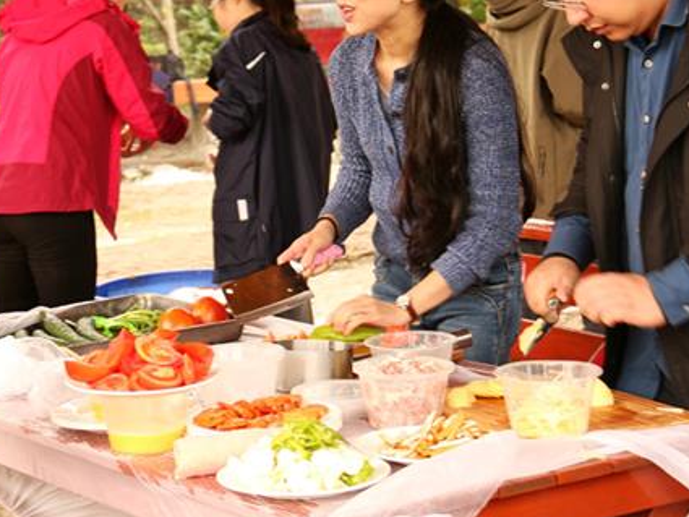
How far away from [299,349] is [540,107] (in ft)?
10.8

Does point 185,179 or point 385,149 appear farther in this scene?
point 185,179

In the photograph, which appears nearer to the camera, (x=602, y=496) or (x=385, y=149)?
(x=602, y=496)

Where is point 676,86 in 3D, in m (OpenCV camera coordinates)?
(0.55, -0.29, 2.33)

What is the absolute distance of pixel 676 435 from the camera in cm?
220

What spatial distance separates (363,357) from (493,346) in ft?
1.42

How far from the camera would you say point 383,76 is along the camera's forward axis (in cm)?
309

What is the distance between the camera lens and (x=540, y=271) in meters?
2.67

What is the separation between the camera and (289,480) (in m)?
2.03

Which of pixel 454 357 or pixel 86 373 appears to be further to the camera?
pixel 454 357

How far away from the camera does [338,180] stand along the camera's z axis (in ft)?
11.1

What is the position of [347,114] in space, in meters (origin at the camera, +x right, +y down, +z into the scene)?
(0.01, -0.33, 3.19)

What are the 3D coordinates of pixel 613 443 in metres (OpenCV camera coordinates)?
(0.41, 0.28, 2.16)

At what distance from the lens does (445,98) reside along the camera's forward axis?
293 centimetres

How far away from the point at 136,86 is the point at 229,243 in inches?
30.5

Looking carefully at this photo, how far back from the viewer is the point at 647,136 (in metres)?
2.44

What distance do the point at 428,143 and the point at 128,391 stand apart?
3.24 feet

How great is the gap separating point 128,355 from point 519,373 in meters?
0.65

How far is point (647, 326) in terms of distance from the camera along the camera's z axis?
2.30 meters

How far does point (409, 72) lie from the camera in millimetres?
3016

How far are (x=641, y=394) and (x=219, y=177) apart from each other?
9.75 ft

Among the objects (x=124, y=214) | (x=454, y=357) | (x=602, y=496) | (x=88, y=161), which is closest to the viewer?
(x=602, y=496)

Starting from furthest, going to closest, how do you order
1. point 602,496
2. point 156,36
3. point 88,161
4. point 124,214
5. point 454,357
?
point 156,36, point 124,214, point 88,161, point 454,357, point 602,496
